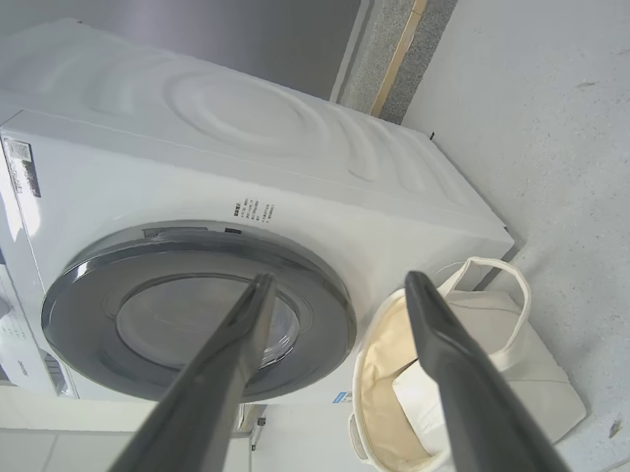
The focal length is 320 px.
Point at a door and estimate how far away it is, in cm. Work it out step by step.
Pixel: (73, 328)
Edge pixels: (42, 314), (354, 314)
Size in pixels = 354 − 42 = 312 px
Actual size ≈ 44.6 cm
Distance = focal length × actual size ÷ size in pixels = 320 × 44.6 ÷ 312 = 45.7 cm
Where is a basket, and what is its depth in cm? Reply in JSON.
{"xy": [539, 374], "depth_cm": 42.0}
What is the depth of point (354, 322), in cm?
55.2
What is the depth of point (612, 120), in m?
0.463
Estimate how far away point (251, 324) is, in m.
0.084
